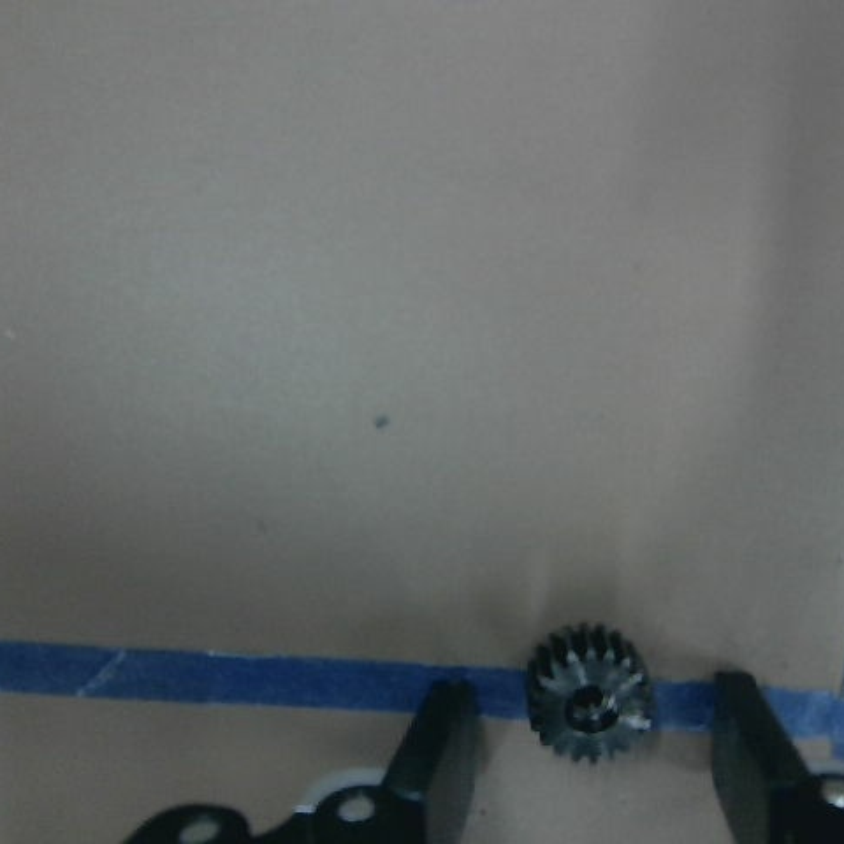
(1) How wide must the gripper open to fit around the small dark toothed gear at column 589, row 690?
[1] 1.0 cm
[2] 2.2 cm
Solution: 2
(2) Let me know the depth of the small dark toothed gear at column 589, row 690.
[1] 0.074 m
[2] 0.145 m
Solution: 2
